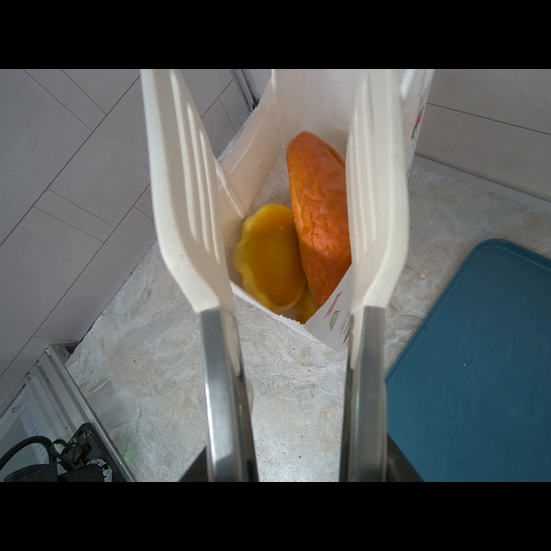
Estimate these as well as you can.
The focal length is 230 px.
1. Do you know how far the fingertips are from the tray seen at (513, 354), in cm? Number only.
35.5
